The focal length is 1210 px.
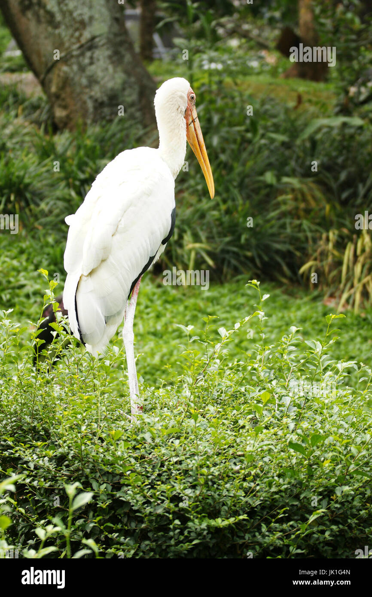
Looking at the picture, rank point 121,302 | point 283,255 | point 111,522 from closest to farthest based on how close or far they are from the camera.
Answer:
point 111,522 → point 121,302 → point 283,255

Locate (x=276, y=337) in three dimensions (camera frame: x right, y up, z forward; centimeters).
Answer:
(78, -34, 1044)

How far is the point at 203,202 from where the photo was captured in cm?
1308

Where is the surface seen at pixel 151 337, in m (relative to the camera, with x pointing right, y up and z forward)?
(-0.30, -0.34, 10.47)

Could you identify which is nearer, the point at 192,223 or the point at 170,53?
the point at 192,223

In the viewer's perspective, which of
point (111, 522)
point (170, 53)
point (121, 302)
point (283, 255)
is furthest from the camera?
point (170, 53)

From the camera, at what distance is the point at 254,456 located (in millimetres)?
4750

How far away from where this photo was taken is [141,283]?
1233 centimetres

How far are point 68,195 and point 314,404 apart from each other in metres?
7.80

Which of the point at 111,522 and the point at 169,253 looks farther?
the point at 169,253

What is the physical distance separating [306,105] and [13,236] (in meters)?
6.96

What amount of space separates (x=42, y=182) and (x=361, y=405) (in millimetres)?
8290

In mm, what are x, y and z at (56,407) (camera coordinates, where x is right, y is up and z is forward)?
(-586, -491, 5453)

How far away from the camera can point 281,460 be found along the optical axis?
16.0ft

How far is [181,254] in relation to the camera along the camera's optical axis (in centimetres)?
1253

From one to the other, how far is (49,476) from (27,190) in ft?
27.7

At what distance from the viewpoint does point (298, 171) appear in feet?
47.4

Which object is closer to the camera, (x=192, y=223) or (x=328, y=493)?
(x=328, y=493)

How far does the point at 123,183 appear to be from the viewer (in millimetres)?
6078

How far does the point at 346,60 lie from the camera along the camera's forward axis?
15.3m

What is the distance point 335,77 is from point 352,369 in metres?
7.22

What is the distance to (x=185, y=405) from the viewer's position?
565 cm

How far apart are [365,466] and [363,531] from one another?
0.93 feet
